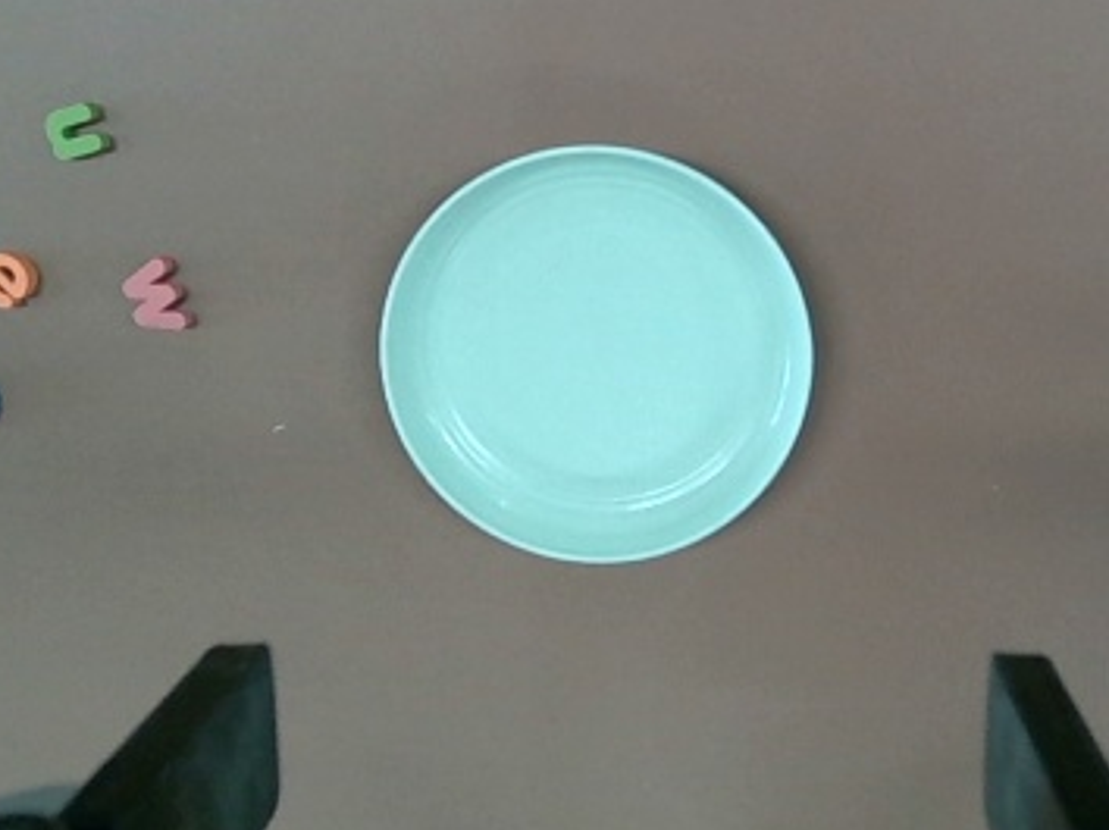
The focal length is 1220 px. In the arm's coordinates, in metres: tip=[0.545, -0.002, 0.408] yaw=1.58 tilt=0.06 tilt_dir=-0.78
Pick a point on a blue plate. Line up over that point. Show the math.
Blue plate: at (593, 321)
Spot straight below the gripper: (725, 234)
Offset right in the image ~ -0.063 m
Offset up in the image ~ -0.041 m
Image right, in the arm's axes = (cos(yaw), sin(yaw)) = (cos(1.58), sin(1.58)) = (-0.009, 1.000)
Image up, in the arm's axes = (-sin(yaw), cos(yaw)) = (-1.000, -0.009)
Move = offset right * image right + offset up * image up = -0.063 * (-0.009, 1.000) + (-0.041) * (-1.000, -0.009) = (0.042, -0.063) m
New position = tip + move = (0.545, -0.002) + (0.042, -0.063) = (0.587, -0.065) m
Length of the move = sqrt(0.042**2 + (-0.063)**2) = 0.076 m
Already lined up (within 0.02 m)? 0.076 >= 0.02, so no
